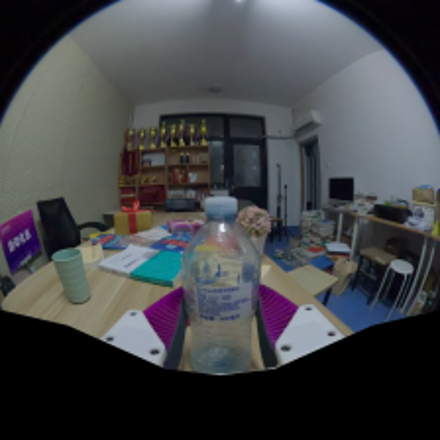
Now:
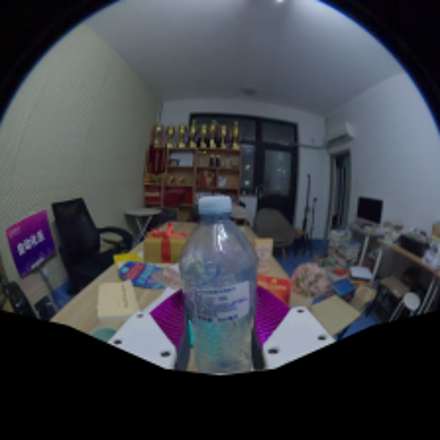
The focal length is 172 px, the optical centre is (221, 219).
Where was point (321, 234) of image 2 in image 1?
[296, 220]
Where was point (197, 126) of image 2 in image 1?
[167, 127]
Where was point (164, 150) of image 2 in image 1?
[136, 152]
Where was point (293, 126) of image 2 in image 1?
[260, 120]
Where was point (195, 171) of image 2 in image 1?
[166, 170]
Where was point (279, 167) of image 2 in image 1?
[249, 160]
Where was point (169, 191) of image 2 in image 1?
[143, 191]
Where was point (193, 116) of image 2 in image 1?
[163, 118]
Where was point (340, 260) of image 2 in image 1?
[315, 238]
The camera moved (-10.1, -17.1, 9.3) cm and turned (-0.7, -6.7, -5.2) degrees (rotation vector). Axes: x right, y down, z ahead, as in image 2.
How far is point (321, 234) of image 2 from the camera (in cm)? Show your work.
Match in image 1: (296, 220)
Lens distortion: too large to triangulate
Depth by eye ≈ 363.5 cm
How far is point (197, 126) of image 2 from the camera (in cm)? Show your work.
Match in image 1: (167, 127)
Lens distortion: too large to triangulate
Depth by eye ≈ 310.5 cm
